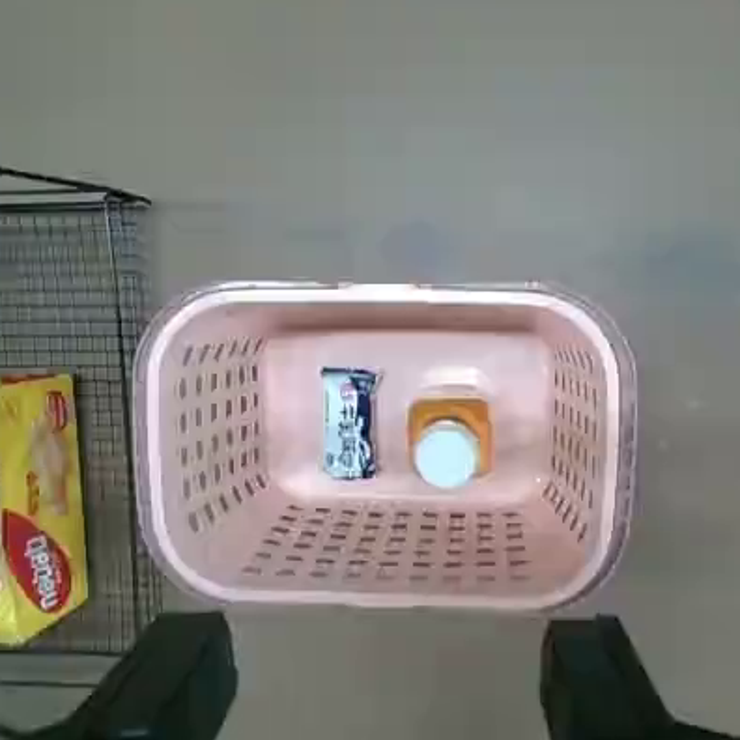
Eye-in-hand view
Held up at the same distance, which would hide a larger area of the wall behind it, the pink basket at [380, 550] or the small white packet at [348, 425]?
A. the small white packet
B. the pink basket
B.
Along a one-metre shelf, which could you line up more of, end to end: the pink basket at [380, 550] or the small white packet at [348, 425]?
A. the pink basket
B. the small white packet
B.
